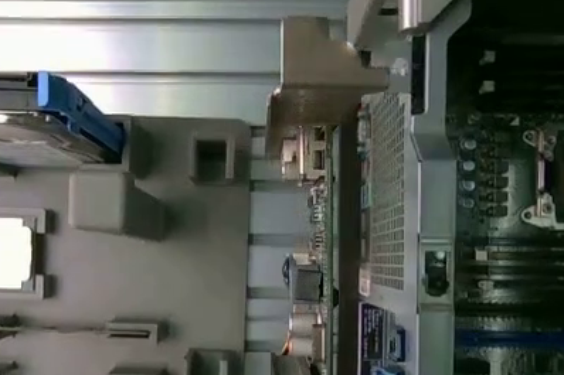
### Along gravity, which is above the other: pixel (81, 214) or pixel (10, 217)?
Pixel (81, 214)

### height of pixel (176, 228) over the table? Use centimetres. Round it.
Roughly 0 cm

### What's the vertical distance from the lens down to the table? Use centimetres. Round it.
Roughly 41 cm

